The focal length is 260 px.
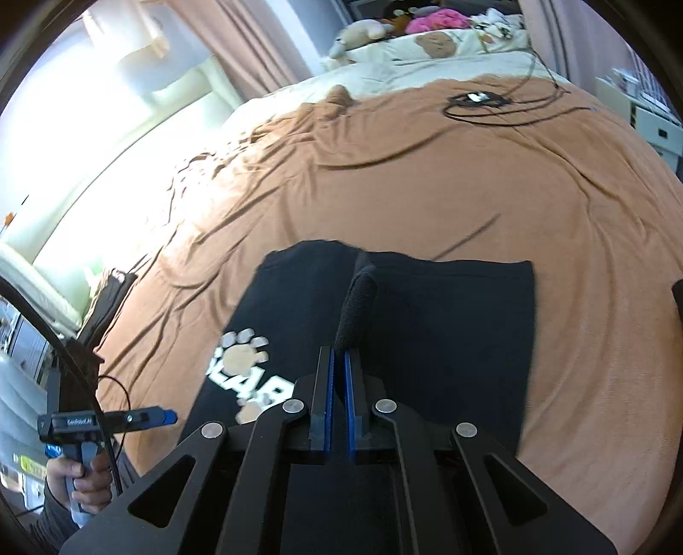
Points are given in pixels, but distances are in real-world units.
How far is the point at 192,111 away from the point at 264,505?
1953 mm

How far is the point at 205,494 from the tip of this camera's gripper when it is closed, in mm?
89

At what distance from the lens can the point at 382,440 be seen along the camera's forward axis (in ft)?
0.242

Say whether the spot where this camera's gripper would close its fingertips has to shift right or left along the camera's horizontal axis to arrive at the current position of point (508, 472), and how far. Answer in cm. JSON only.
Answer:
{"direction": "right", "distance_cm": 4.6}

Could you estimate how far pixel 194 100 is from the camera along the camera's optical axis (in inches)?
51.69

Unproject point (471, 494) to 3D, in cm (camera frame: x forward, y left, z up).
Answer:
(5.0, -3.4, -5.2)

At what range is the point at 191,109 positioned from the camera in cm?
129.1

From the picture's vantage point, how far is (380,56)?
3.476 ft

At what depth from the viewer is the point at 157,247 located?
2.657 ft

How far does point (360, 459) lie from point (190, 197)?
1.089 metres

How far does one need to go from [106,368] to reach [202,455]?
2.355 ft

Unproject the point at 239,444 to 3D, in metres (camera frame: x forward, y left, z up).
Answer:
(0.071, 0.030, -0.047)

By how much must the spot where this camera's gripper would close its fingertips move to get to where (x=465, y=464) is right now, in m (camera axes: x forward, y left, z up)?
(-0.071, -0.034, -0.011)

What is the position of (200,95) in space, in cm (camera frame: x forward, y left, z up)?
(133.0, 91.2, 129.6)

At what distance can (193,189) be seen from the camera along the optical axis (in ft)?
3.057

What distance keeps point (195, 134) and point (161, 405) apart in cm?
164.6

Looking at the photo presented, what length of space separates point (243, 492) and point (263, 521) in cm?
1.0

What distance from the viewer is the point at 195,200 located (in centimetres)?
89.9

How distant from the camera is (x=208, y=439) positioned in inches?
2.65

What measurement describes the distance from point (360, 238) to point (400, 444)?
34.8 cm

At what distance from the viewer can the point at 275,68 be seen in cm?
120.3
